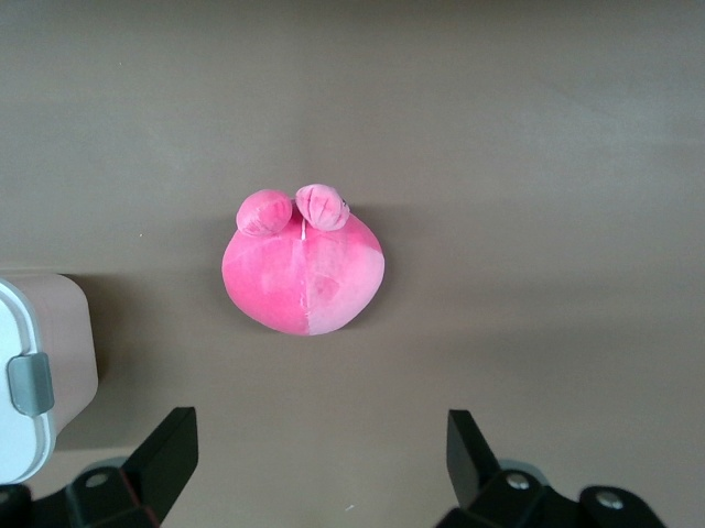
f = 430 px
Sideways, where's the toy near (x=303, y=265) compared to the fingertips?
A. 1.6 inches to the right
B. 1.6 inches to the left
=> B. 1.6 inches to the left
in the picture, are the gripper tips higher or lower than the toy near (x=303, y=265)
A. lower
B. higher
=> A. lower
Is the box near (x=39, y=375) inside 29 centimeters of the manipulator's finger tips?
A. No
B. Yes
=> A. No
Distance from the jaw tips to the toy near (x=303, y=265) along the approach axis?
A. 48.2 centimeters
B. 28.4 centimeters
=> B. 28.4 centimeters
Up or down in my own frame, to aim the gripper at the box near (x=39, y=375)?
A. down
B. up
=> A. down
